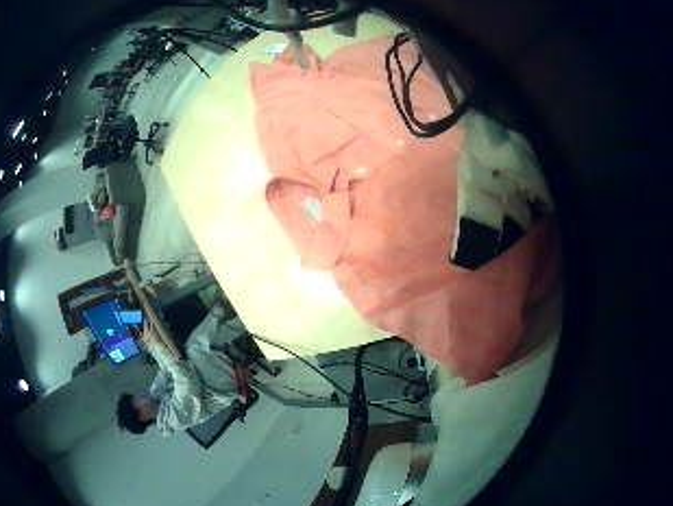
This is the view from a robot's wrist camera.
### Please tell me the depth of the surface at x=401, y=319 as seen from the camera.
About 0.239 m.

### does the surface at x=360, y=155 exceed 0.1 m in distance from the camera
Yes.

### How far away from the viewer does the surface at x=290, y=419 sit?
About 1.141 m.

### How far are the surface at x=314, y=230 and the surface at x=360, y=155 from each other?
About 0.127 m.

### Please tell me the depth of the surface at x=192, y=310 as seen from the camera.
About 1.217 m.

### Camera distance of the surface at x=314, y=230?
About 0.260 m.

### How far is the surface at x=192, y=310 located from the surface at x=262, y=315?
About 1.672 m.

